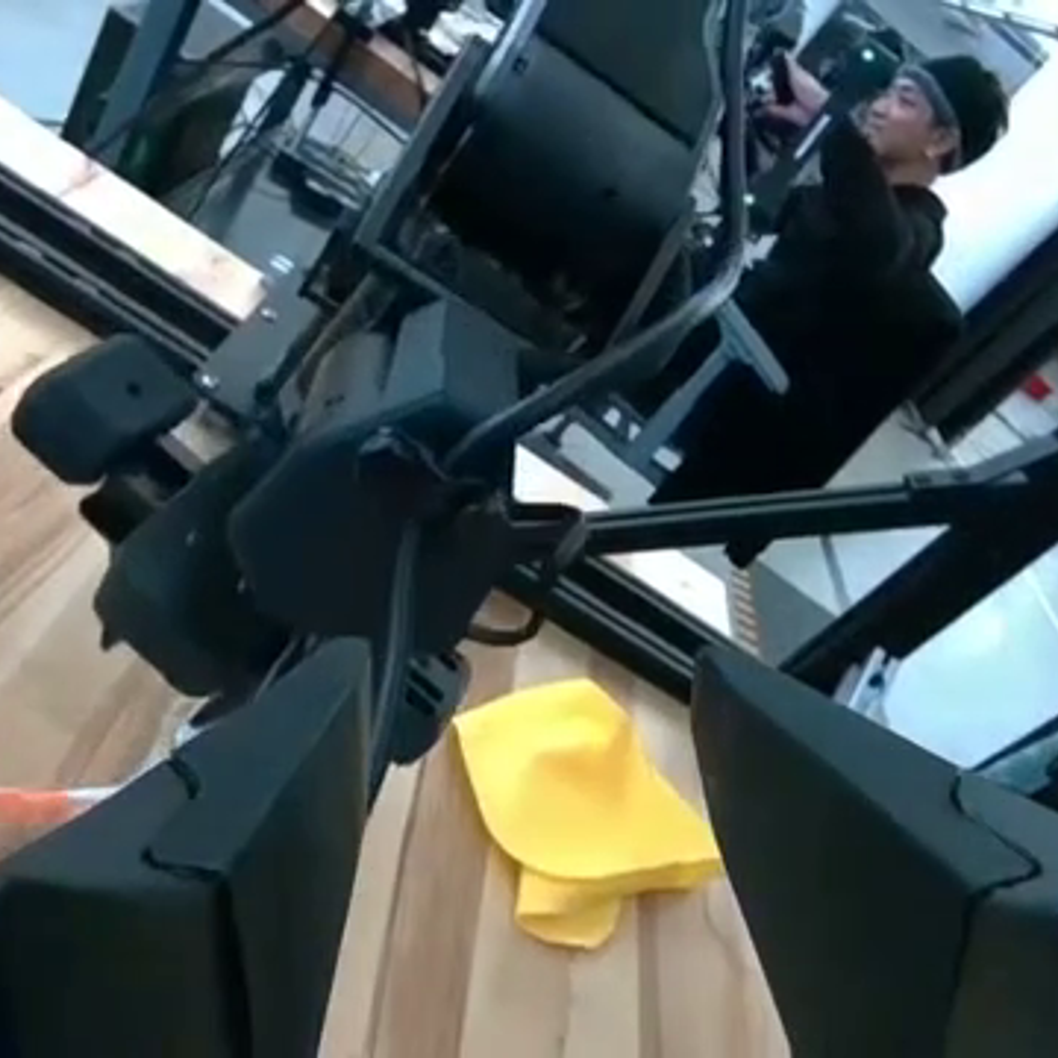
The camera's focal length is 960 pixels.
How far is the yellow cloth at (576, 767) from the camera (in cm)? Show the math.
Actual span ≈ 11.0 cm
Endpoints: (548, 684), (622, 898)
Apparent span = √((622 - 548)² + (898 - 684)²) = 226 px
Distance = focal length × actual span / apparent span = 960 × 11.0 / 226 = 46.7 cm
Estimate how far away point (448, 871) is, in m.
0.423
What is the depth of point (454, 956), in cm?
39.4
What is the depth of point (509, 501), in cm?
21.6
